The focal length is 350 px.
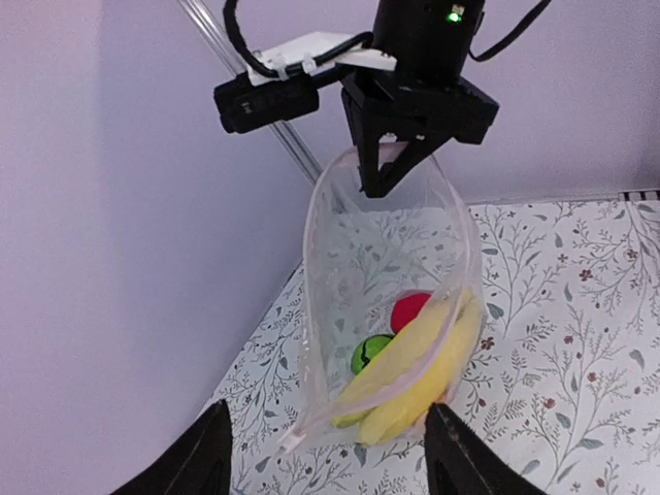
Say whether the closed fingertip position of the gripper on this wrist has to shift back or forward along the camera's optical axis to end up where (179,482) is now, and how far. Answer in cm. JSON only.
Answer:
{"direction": "back", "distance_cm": 3.7}

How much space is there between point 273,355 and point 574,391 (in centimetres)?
48.1

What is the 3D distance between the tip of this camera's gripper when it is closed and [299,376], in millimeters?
470

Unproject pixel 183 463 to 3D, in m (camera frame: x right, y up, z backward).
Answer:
(-0.031, -0.047, -0.061)

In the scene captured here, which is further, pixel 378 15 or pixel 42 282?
pixel 42 282

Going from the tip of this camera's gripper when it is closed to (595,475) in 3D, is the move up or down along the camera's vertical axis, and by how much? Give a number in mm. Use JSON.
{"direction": "down", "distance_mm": 172}

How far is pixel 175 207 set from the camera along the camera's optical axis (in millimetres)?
596

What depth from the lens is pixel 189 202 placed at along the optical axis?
0.61 meters

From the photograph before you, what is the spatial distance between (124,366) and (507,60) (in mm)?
790

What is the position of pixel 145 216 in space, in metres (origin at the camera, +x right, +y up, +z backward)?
(-0.313, 0.047, -0.553)

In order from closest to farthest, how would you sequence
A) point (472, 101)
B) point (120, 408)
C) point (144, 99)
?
point (472, 101), point (120, 408), point (144, 99)

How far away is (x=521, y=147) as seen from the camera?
52.3 centimetres

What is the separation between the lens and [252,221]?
71.7cm

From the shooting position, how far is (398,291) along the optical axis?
0.55 m

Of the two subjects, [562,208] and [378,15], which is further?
[562,208]

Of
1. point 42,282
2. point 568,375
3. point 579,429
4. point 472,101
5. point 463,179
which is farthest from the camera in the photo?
point 463,179

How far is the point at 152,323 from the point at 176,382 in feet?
0.40

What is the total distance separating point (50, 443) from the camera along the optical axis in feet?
1.29

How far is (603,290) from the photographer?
1.128 feet

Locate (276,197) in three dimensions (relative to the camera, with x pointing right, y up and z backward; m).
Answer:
(-0.110, 0.101, -0.764)

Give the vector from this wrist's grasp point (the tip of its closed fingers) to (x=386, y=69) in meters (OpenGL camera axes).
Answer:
(0.031, 0.143, -0.074)

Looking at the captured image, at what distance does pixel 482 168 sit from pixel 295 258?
0.44 m

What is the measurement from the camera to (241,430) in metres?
0.51

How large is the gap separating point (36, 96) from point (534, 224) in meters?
0.82

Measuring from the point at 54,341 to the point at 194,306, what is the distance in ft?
0.88

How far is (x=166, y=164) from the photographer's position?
58.0 cm

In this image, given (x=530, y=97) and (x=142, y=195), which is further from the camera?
(x=142, y=195)
